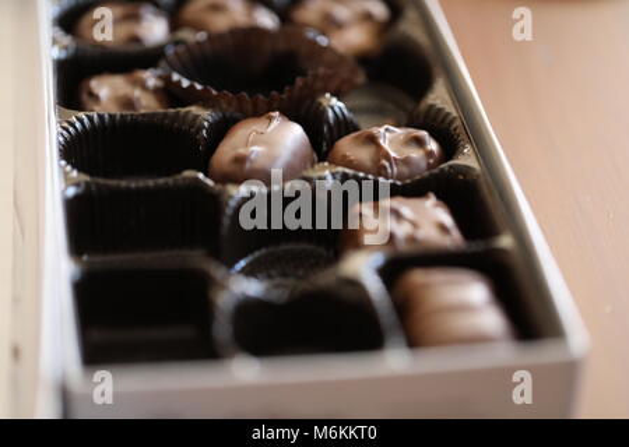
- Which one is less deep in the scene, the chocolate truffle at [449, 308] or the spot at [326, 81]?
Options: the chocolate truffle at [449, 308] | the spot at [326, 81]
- the chocolate truffle at [449, 308]
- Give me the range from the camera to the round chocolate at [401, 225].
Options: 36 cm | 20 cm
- 36 cm
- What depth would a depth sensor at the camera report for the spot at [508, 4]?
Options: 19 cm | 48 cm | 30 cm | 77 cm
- 48 cm
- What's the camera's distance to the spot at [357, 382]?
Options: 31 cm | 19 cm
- 31 cm
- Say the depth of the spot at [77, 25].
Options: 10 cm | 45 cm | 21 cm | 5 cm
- 45 cm
